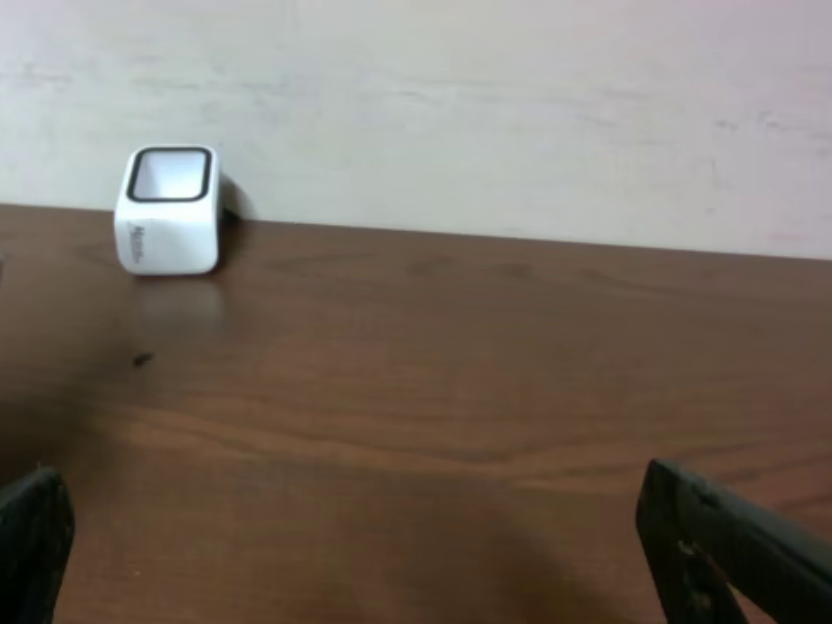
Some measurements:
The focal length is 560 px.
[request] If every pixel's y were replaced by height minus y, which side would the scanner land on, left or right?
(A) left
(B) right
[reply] A
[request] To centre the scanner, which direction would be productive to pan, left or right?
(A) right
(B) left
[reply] B
